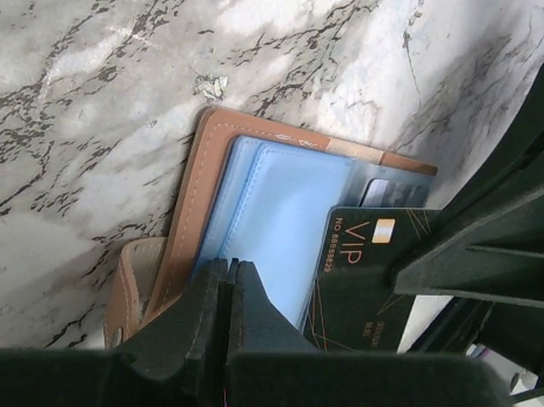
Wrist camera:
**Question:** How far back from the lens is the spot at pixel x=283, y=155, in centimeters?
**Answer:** Roughly 14.9 cm

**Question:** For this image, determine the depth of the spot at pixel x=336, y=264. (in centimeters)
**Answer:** Roughly 19.1 cm

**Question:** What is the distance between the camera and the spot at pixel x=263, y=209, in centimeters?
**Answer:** Roughly 15.3 cm

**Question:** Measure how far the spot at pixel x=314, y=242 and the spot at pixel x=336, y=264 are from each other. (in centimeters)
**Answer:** Roughly 1.9 cm

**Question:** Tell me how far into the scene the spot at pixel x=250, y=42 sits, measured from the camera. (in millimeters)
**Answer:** Roughly 135 mm

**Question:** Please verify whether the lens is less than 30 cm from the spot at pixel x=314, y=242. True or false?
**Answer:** True

